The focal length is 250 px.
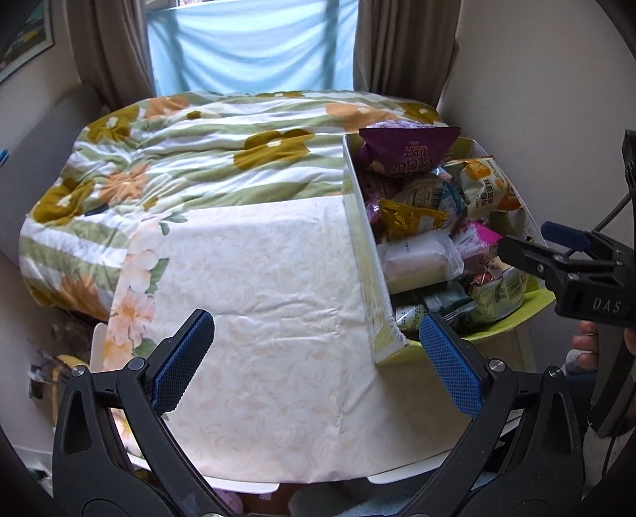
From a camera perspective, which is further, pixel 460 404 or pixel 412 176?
pixel 412 176

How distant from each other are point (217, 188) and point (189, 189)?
4.07 inches

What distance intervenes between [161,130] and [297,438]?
3.826 feet

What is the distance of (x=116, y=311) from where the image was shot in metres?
0.285

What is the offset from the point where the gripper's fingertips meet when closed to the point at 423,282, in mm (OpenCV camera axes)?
(110, 5, 108)

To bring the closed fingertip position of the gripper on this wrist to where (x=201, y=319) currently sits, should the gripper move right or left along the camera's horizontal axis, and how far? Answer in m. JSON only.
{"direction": "left", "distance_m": 0.055}

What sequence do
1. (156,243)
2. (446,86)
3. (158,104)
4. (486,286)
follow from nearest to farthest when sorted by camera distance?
(486,286), (156,243), (158,104), (446,86)

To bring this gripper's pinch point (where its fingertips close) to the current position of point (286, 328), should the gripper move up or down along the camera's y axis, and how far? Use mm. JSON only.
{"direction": "down", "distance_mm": 72}

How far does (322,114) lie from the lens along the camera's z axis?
877 millimetres

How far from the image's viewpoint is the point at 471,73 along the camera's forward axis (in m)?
0.822

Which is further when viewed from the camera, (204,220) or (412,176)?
(204,220)

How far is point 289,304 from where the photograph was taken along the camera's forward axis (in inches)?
12.53

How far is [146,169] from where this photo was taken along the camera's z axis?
29.97 inches

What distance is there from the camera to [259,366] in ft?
0.889

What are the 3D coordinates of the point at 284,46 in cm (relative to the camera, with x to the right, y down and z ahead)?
(-19.1, -113.9, 106.1)

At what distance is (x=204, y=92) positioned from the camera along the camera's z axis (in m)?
1.054

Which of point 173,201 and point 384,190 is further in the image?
point 173,201

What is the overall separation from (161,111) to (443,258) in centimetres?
130.8

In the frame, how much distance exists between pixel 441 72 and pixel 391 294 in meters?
1.421

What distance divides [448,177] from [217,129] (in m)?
0.848

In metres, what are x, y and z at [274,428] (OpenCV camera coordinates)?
(-0.052, 0.216, 0.226)

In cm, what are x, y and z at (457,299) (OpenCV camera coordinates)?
(14.0, 5.5, 21.5)

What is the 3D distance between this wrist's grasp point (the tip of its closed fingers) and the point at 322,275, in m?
0.213

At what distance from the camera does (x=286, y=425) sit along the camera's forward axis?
0.754 ft

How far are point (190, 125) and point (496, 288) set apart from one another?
1090 mm

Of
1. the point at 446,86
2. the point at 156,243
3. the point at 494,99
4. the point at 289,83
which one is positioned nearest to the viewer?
the point at 156,243

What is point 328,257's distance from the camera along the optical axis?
36.1 centimetres
